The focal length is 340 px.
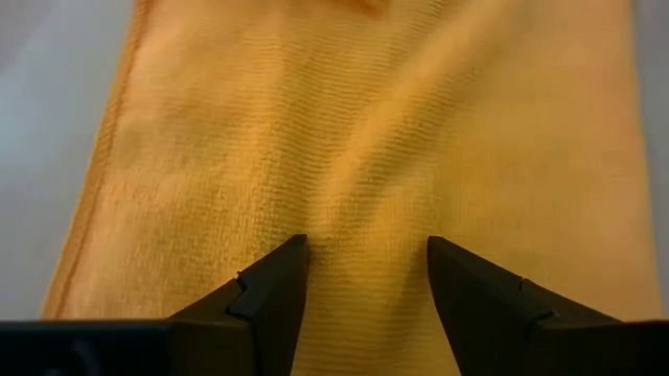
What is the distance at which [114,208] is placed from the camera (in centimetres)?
10.5

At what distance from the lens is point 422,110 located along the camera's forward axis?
122 mm

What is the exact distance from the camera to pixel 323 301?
0.105m

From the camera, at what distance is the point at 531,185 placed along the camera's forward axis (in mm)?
121

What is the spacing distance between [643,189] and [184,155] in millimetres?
164

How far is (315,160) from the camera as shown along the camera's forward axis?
0.381ft

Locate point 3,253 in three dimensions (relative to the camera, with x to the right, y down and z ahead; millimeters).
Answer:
(-102, 19, 102)

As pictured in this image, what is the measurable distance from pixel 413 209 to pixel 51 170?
120 mm

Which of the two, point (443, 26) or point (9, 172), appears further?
point (443, 26)

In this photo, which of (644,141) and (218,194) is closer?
(218,194)

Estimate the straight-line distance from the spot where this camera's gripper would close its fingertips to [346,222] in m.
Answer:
0.011

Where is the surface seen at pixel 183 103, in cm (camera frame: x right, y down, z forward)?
(-5.3, -3.0, 11.6)

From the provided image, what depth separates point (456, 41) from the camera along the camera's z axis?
0.130 m

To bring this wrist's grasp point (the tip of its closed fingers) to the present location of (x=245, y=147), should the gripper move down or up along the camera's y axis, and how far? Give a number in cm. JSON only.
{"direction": "up", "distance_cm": 3.4}

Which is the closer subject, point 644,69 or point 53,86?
point 53,86

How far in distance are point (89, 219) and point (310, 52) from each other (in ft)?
0.304

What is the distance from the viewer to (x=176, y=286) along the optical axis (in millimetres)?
102

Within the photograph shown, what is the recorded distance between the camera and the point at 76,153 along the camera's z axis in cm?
11.1

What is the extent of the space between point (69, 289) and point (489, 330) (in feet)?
0.379

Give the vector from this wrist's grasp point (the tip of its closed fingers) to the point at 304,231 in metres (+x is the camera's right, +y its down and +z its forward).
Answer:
(-0.021, -0.006, 0.000)

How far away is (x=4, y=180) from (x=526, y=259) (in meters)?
0.173

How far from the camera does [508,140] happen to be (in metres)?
0.125

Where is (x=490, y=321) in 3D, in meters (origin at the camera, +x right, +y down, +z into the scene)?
(0.032, 0.027, 0.070)

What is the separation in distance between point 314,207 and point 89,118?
83 mm

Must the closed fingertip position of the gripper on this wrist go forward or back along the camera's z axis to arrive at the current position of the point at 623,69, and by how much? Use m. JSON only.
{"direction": "forward", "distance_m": 0.026}
